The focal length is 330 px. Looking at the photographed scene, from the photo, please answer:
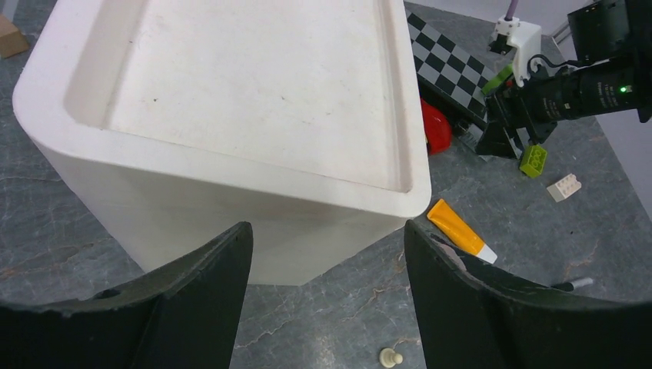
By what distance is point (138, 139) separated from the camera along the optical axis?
0.432 feet

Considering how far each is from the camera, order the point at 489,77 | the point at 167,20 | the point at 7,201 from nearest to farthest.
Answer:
the point at 167,20 < the point at 7,201 < the point at 489,77

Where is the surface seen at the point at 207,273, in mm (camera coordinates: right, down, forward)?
(-34, 24, 92)

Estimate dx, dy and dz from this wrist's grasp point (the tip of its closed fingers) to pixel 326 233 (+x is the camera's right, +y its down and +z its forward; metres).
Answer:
(-0.001, 0.011, 0.055)

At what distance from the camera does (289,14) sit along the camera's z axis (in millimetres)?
234

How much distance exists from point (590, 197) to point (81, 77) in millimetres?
803

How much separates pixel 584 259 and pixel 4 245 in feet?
2.642

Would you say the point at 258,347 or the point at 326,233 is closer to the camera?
the point at 326,233

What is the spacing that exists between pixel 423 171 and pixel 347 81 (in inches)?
3.16

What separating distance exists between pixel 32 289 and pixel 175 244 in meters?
0.206

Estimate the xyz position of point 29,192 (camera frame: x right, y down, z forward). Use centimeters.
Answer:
(-31.7, 0.7, 34.5)

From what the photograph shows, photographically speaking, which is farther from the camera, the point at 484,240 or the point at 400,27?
the point at 484,240

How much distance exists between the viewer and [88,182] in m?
0.140

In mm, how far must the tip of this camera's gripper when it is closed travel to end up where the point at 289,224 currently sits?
46

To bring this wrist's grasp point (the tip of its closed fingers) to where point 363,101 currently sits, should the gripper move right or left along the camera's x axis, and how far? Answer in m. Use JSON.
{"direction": "right", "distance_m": 0.023}

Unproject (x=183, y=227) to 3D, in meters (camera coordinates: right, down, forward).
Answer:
(-0.087, 0.024, 0.195)

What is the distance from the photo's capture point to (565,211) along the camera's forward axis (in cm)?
60.8

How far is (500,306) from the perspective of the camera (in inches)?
2.54

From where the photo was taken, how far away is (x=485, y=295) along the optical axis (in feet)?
0.233

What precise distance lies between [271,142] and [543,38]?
3.187 feet

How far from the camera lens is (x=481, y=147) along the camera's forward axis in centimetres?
50.3

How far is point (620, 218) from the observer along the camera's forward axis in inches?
25.74

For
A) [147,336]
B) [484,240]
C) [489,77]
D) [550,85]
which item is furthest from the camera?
[489,77]

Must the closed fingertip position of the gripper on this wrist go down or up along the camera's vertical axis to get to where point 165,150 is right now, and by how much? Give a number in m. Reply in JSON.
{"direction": "up", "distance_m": 0.033}

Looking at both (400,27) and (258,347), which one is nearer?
(400,27)

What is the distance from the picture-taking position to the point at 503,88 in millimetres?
425

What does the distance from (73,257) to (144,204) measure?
250 millimetres
